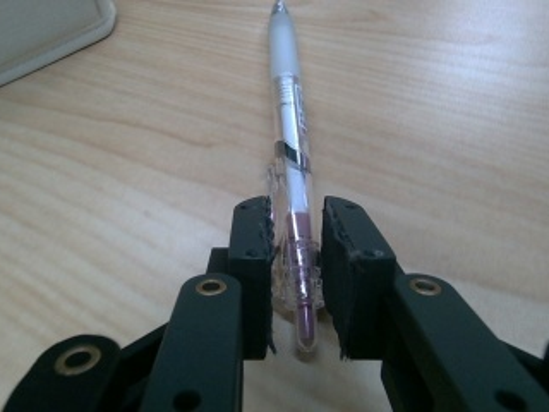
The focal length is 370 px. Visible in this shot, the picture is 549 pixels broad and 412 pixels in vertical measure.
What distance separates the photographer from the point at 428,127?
13.8cm

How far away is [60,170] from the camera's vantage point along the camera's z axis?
0.451ft

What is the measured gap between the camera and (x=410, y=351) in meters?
0.061

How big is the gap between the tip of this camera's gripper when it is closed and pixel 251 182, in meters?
0.027

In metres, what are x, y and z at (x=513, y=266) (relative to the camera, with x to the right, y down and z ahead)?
(0.071, 0.018, 0.111)

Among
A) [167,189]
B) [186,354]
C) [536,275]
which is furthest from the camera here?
[167,189]

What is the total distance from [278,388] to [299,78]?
0.111 metres

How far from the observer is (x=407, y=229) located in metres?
0.119

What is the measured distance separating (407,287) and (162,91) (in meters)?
0.128

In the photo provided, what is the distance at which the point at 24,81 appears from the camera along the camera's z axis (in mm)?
163

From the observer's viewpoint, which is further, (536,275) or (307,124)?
(307,124)

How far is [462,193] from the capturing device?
0.407ft

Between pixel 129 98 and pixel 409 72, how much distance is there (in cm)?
11.6

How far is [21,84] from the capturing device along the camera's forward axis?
0.162 m

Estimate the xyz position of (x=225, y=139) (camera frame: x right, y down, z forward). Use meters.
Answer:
(-0.019, -0.025, 0.141)

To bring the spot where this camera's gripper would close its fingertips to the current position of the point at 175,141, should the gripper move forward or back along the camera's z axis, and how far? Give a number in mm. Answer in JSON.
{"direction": "forward", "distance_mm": 29}

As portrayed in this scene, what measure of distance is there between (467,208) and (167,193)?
10.0cm

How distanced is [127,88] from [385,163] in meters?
0.110

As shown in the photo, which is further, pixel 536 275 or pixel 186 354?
pixel 536 275

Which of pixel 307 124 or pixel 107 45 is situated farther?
pixel 107 45

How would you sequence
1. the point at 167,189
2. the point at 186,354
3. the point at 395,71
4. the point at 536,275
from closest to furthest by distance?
the point at 186,354, the point at 536,275, the point at 167,189, the point at 395,71

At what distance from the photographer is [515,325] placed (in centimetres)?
10.4

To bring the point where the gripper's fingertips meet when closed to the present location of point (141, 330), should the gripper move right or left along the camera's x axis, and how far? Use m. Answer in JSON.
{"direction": "left", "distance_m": 0.045}

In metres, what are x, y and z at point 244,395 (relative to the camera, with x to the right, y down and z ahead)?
(-0.008, 0.050, 0.099)

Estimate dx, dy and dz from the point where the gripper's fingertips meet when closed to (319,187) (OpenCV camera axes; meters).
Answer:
(0.009, -0.012, 0.013)

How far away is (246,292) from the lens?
7.3 centimetres

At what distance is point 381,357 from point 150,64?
0.490 ft
